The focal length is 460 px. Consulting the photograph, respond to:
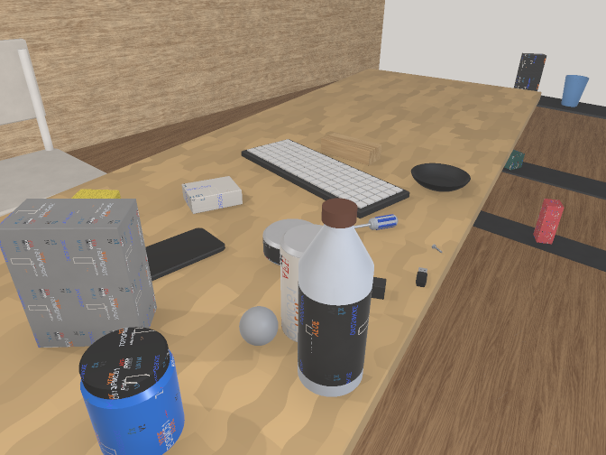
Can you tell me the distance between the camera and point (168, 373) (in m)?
0.38

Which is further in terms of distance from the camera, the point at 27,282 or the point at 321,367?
the point at 27,282

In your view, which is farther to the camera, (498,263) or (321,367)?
(498,263)

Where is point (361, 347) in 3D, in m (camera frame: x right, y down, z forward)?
(0.056, 0.114, 0.433)

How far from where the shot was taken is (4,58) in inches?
61.54

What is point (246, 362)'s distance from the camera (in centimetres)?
48.9

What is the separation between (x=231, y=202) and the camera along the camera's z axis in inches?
31.22

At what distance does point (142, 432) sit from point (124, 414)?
0.089ft

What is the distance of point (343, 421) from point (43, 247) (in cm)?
32.7

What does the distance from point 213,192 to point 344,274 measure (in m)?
0.45

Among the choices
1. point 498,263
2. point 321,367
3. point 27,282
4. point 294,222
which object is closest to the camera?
point 321,367

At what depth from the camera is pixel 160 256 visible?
646 mm

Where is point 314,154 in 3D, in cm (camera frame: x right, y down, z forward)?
(2.4, -15.4, 96.9)

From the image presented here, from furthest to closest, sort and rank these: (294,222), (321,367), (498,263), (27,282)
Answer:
(498,263) > (294,222) > (27,282) > (321,367)

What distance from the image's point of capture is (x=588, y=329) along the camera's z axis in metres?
1.60

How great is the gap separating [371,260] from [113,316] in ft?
0.92

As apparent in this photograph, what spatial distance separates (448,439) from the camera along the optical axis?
1223 millimetres

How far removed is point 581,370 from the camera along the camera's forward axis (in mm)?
1431

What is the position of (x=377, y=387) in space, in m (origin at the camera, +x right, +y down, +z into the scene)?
(0.076, 0.162, 0.460)

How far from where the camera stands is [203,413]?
43.5 centimetres

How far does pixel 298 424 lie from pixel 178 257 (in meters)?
0.31

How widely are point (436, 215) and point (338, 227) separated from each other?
45.0 cm
